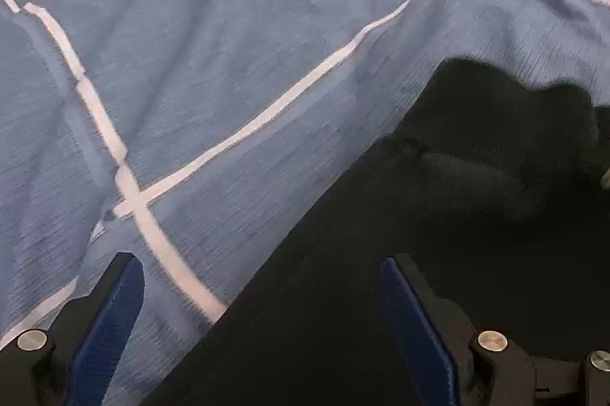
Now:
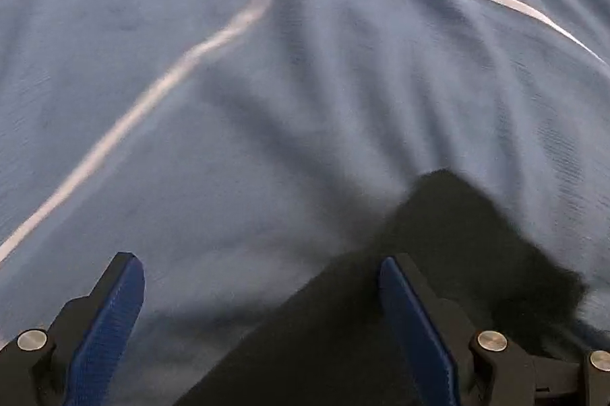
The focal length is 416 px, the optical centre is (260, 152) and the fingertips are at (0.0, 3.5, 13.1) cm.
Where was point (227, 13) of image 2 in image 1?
[390, 2]
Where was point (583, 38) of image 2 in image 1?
out of view
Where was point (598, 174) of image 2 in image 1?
out of view
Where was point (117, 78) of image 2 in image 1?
[296, 45]
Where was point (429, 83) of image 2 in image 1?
[560, 60]
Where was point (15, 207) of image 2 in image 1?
[205, 133]
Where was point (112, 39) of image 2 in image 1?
[289, 15]
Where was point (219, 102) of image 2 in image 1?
[387, 69]
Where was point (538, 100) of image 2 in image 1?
out of view
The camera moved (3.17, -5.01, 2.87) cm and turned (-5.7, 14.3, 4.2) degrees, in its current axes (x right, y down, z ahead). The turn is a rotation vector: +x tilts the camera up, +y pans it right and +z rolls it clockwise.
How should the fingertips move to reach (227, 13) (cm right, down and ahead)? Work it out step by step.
In image 1: (390, 2)
Lens distortion: too large to triangulate
Depth by eye ~ 23.4 cm
Right of the camera ~ -2.0 cm
Down from the camera ~ -8.1 cm
Offset = (right, down, depth) - fingertips = (-2.0, -8.1, 23.4) - (0.0, 3.5, 13.1) = (-2.0, -11.6, 10.3) cm
Would closing now pinch that exact spot? no
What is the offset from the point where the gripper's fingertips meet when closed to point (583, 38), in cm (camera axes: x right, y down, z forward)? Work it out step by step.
In image 1: out of view, so can't triangulate
Depth by eye ~ 21.1 cm
Right of the camera ~ 21.8 cm
Down from the camera ~ -7.7 cm
Offset = (right, down, depth) - fingertips = (21.8, -7.7, 21.1) - (0.0, 3.5, 13.1) = (21.8, -11.2, 8.0) cm
Would closing now pinch that exact spot? no
